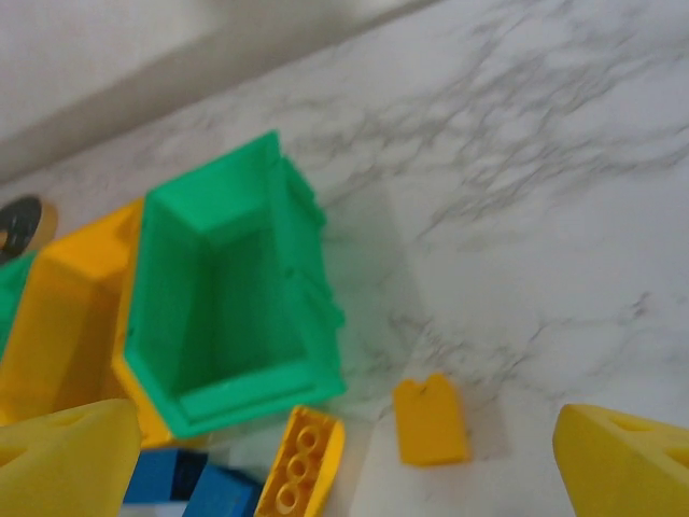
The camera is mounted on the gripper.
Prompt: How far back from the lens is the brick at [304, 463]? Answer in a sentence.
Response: The depth of the brick at [304, 463] is 24.5 centimeters.

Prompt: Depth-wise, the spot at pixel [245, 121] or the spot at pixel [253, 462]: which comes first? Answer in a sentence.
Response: Comparing the spot at pixel [245, 121] with the spot at pixel [253, 462], the nearer to the camera is the spot at pixel [253, 462].

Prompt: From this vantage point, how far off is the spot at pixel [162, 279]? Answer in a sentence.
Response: The spot at pixel [162, 279] is at a depth of 29.8 centimeters.

